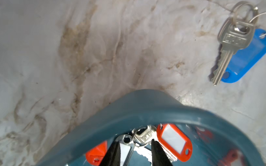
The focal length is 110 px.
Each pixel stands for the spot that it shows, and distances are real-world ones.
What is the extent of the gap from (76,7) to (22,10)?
40mm

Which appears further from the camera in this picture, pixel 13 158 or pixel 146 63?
pixel 13 158

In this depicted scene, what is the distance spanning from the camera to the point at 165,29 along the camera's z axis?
0.295 ft

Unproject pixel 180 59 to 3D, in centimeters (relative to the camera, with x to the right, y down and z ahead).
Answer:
(4.2, -1.9, 9.6)

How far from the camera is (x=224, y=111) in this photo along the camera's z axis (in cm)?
10.8

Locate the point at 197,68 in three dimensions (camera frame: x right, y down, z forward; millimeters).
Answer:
(58, -12, 98)

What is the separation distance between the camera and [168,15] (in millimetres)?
87

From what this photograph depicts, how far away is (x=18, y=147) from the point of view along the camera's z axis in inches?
4.60

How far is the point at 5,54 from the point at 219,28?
0.177 metres

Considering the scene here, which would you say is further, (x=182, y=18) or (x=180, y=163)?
(x=180, y=163)

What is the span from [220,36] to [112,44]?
0.091 metres

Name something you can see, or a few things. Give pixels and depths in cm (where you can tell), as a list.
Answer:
- silver key (145,136)
- white tag (124,152): 11.2 cm
- red tag (174,143): 10.6 cm

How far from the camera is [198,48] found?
9.4 centimetres

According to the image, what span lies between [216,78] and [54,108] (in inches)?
6.01

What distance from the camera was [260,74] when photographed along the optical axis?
99 millimetres

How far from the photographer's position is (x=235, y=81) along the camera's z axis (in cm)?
9.6

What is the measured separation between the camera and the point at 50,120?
0.109 metres

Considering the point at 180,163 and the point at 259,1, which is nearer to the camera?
the point at 259,1
